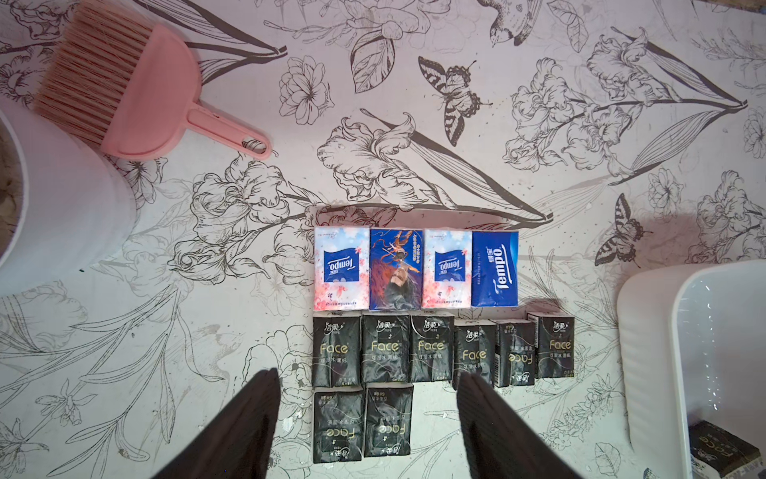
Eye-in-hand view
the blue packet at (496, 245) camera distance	272 mm.
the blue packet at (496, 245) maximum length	71 mm.
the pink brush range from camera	243 mm.
